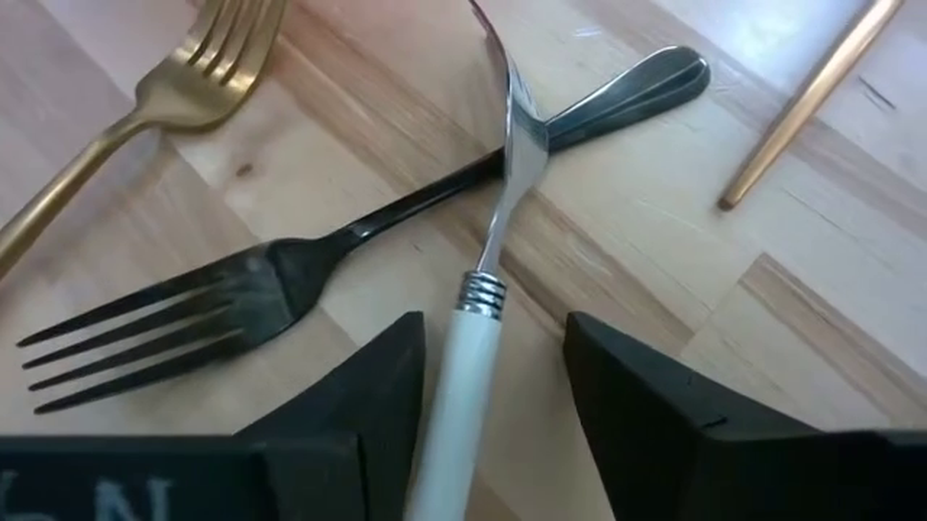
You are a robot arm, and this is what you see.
If the bare gold handle at (811, 94) were knocked directly away from the white-handled utensil at (467, 362), would it slide toward the right or left edge of the picture? right
Would shifting the white-handled utensil at (467, 362) to the right, in the camera's view, reduce its clearance from the black fork at (217, 311)? no
If some code reports x(the bare gold handle at (811, 94)) < x(the black fork at (217, 311)) for this photo, which way across the image, right or left, does its x-axis run? left
Would a gripper entering from the left border of the photo reach the gold fork at (189, 80) sooner than one entering from the right border? yes
